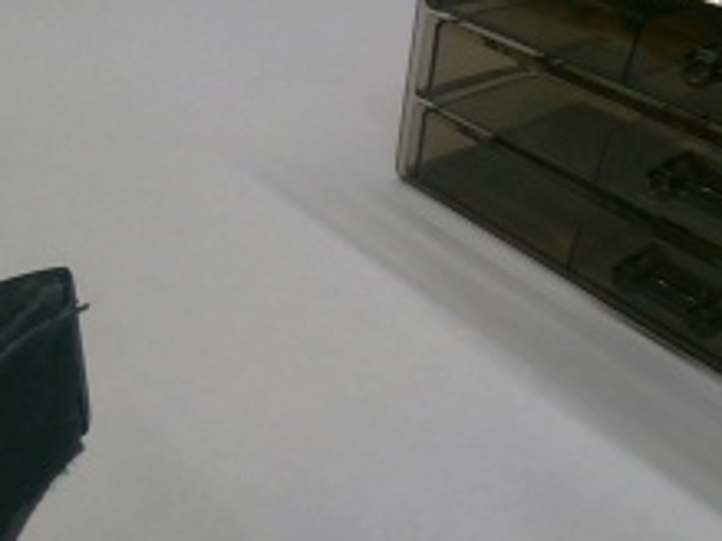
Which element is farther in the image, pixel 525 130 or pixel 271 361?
pixel 525 130

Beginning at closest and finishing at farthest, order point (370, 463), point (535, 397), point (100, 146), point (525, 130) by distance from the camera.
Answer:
point (370, 463) → point (535, 397) → point (525, 130) → point (100, 146)

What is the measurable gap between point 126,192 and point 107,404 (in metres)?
0.10

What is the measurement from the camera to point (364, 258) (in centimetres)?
24.3

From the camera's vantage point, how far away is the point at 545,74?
22.0cm

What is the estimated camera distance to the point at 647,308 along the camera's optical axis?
8.76 inches

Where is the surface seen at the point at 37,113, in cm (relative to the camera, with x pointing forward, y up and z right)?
(30.6, 6.7, -13.9)

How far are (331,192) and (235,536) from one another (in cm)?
14.7

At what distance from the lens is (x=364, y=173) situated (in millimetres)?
288

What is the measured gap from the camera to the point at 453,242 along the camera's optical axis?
256 millimetres

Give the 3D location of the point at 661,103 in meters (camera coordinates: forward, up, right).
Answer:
(0.195, 0.046, 0.083)

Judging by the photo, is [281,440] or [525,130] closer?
[281,440]

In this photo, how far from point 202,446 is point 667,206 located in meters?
0.14

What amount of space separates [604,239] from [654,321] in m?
0.03

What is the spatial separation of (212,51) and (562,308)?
0.797 ft

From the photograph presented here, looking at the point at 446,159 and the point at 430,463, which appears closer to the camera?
the point at 430,463

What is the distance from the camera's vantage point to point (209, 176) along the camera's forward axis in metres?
0.28

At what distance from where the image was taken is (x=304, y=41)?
15.78 inches

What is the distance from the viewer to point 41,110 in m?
0.31

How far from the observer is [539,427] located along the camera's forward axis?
0.627ft

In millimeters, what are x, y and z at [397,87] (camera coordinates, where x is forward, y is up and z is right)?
(360, 93, 19)

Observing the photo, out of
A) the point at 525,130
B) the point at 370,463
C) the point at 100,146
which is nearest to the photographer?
the point at 370,463

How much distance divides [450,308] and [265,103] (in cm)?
15.6
